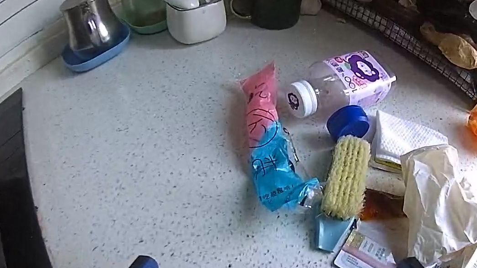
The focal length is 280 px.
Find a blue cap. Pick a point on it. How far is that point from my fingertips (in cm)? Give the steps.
Where the fingertips would meet: at (273, 247), depth: about 13.1 cm
Blue cap: at (350, 120), depth: about 26.0 cm
Ahead = object depth - fingertip depth = 26.0 - 13.1 = 12.9 cm
Right of the fingertips: about 7.4 cm
Down from the fingertips: about -8.7 cm
Total distance = sqrt(ahead^2 + right^2 + down^2) = sqrt(12.9^2 + 7.4^2 + (-8.7)^2) = 17.2 cm
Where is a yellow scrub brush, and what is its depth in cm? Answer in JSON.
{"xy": [342, 202], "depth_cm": 22.6}
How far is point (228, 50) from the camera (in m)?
0.38
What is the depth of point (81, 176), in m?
0.25
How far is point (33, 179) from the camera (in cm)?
24.1
